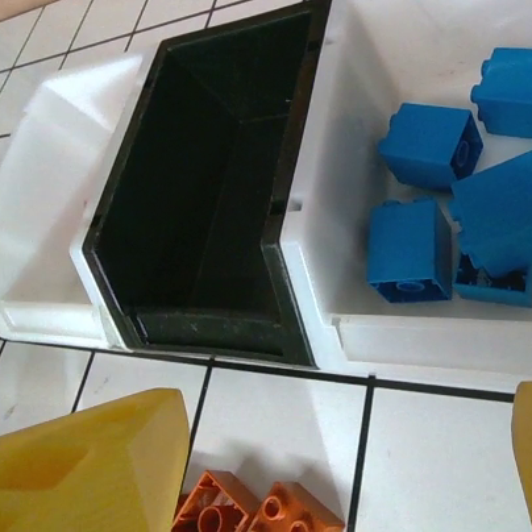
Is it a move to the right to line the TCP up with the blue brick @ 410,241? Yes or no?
Yes
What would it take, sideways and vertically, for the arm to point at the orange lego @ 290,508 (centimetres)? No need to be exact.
Left 2 centimeters, down 14 centimeters
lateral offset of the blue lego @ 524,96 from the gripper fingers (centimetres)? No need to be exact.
Right 9 centimeters
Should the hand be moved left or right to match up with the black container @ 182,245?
Left
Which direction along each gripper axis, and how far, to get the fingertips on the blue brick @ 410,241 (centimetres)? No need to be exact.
Right 3 centimeters, down 4 centimeters, forward 14 centimeters
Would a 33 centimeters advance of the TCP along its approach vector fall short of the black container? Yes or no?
No
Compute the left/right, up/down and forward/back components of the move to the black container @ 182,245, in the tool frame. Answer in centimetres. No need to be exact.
Left 10 centimeters, down 8 centimeters, forward 21 centimeters
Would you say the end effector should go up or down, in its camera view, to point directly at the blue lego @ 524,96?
Up
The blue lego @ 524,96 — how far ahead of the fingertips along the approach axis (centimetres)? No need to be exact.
17 centimeters
